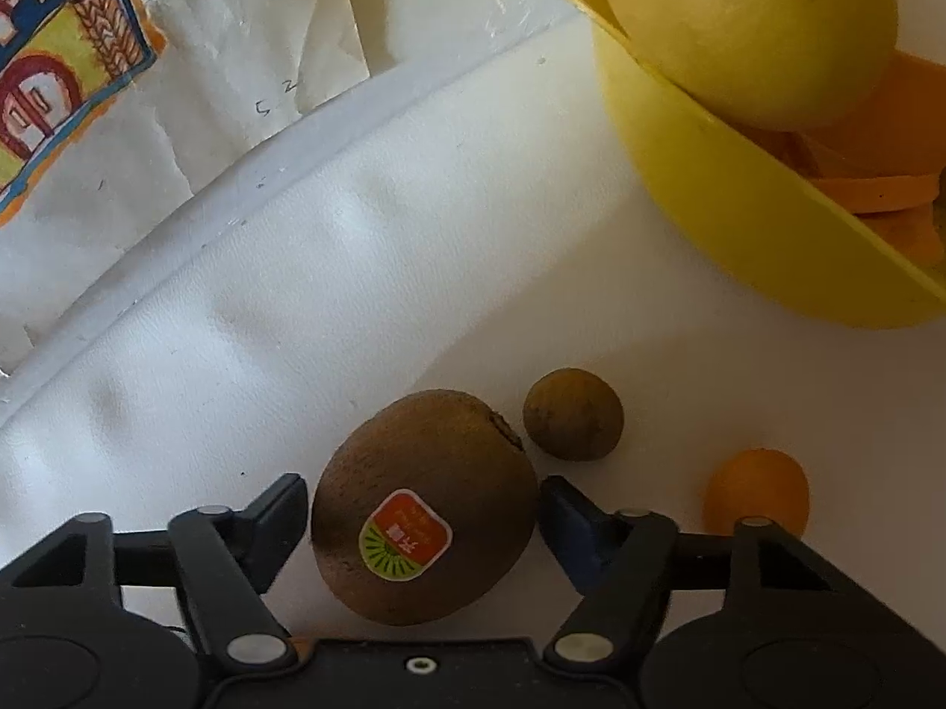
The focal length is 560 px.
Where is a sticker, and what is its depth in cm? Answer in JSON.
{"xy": [405, 538], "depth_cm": 10.9}
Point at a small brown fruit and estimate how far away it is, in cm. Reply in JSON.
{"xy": [570, 410], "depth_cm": 15.0}
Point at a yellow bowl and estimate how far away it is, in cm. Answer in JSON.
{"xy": [736, 201], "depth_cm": 10.5}
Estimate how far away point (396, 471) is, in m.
0.11
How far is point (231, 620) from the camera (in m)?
0.06
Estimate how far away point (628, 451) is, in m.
0.16
